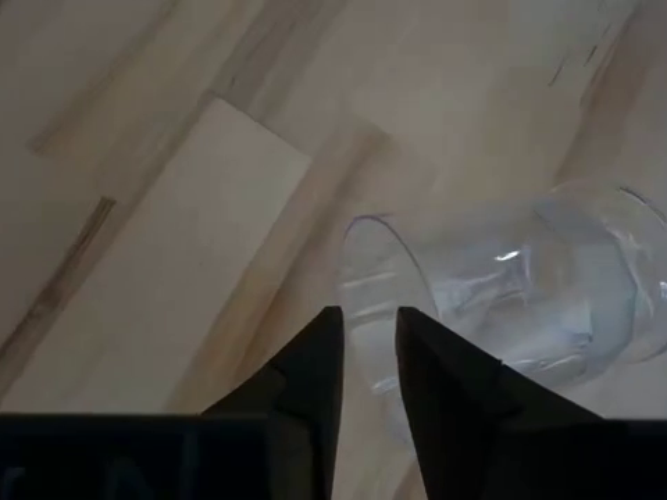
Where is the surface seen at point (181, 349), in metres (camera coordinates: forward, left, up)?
(0.157, 0.053, -0.035)

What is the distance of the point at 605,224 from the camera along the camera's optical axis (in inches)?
7.85

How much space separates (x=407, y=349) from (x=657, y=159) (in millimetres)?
197

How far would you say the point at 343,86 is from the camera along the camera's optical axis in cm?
17.6

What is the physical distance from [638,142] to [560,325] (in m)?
0.100

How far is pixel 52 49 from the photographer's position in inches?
5.92

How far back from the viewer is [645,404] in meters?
0.206

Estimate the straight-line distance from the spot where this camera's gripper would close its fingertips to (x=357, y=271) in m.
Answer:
0.064

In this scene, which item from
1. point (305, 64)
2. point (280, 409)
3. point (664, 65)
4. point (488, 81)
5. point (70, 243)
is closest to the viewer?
point (280, 409)

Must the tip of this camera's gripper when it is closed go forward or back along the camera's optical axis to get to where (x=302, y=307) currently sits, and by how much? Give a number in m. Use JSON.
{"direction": "forward", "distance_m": 0.059}

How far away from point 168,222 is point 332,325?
0.296 ft

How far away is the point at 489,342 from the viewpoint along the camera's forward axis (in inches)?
7.08

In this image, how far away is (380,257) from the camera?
0.173m

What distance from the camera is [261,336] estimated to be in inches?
6.45

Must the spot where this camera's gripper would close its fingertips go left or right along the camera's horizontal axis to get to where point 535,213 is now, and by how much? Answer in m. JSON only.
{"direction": "right", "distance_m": 0.075}

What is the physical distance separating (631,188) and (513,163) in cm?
6.5

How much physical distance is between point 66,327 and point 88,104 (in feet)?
0.247

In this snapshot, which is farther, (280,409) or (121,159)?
(121,159)

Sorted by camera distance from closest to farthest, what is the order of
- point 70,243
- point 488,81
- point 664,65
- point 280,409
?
point 280,409, point 70,243, point 488,81, point 664,65

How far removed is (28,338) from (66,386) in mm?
20

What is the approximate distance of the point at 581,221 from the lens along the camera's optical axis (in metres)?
0.195

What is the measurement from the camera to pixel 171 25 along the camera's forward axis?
160mm

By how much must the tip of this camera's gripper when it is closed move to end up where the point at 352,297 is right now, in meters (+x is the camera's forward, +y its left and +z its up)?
(0.062, 0.003, 0.002)

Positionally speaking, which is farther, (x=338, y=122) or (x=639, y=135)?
(x=639, y=135)

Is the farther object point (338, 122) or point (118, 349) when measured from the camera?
point (338, 122)

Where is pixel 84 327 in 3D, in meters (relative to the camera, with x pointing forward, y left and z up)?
(0.149, 0.083, -0.026)

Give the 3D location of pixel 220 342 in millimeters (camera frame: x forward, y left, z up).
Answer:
(160, 40, -33)
